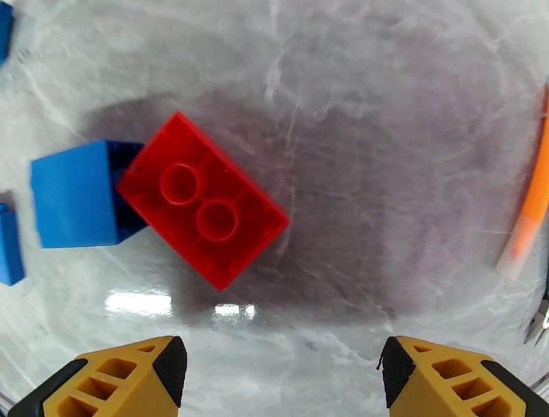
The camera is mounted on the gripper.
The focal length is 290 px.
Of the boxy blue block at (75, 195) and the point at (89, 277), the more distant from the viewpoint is the point at (89, 277).
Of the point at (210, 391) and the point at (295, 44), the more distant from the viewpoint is the point at (210, 391).
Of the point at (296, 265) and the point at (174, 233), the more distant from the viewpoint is the point at (296, 265).
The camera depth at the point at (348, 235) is 0.11 m.
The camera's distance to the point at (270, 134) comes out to 0.10 m.
